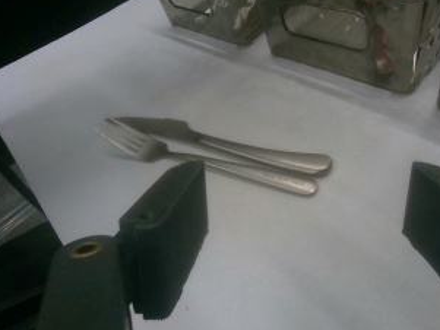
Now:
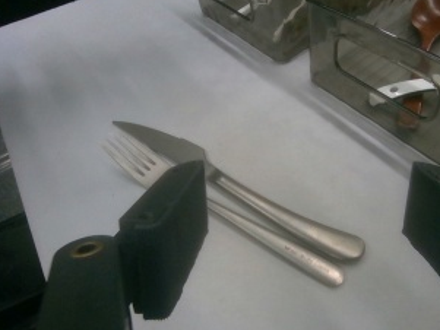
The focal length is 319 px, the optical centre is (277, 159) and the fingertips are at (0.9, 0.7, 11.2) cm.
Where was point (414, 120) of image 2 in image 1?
[357, 56]
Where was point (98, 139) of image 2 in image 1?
[95, 128]
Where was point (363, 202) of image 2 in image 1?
[326, 130]
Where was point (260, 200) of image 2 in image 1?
[238, 146]
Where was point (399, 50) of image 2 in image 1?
out of view
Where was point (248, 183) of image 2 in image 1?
[227, 137]
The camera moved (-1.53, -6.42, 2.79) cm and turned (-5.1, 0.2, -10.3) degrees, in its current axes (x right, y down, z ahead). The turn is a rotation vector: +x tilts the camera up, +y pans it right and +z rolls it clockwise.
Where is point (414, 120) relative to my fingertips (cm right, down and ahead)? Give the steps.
Match in image 1: (357, 56)
Lens distortion: small
With the camera's turn undone = (357, 56) rotated by (5.1, -0.2, 10.3) degrees = (379, 41)
Parallax in y = 41 - 120 = -79 px
Pixels from centre = 41 - 159 = -118 px
Depth = (focal length * move down - pixels from centre * move ahead) / parallax = (319 * (-6.42) - (-118) * 2.79) / (-79) = (-2047.98 - (-329.22)) / (-79) = -1718.76 / (-79) = 21.8 cm
Right of the camera = (x - centre x) * depth / focal length = (414 - 277) * 21.8 / 319 = 9.4 cm
Down from the camera = (y - centre y) * depth / focal length = (120 - 159) * 21.8 / 319 = -2.7 cm
Offset = (right, down, depth) - fingertips = (9.4, -2.7, 21.8) - (0.9, 0.7, 11.2) = (8.5, -3.4, 10.6) cm
Would closing now pinch that exact spot? no
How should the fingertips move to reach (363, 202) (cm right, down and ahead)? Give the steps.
Match in image 1: (326, 130)
Lens distortion: small
With the camera's turn undone = (326, 130) rotated by (5.1, -0.2, 10.3) degrees = (332, 111)
Parallax in y = 111 - 202 = -91 px
Pixels from centre = 111 - 159 = -48 px
Depth = (focal length * move down - pixels from centre * move ahead) / parallax = (319 * (-6.42) - (-48) * 2.79) / (-91) = (-2047.98 - (-133.92)) / (-91) = -1914.06 / (-91) = 21.0 cm
Right of the camera = (x - centre x) * depth / focal length = (363 - 277) * 21.0 / 319 = 5.7 cm
Down from the camera = (y - centre y) * depth / focal length = (202 - 159) * 21.0 / 319 = 2.8 cm
Offset = (right, down, depth) - fingertips = (5.7, 2.8, 21.0) - (0.9, 0.7, 11.2) = (4.8, 2.1, 9.8) cm
Would closing now pinch that exact spot? no
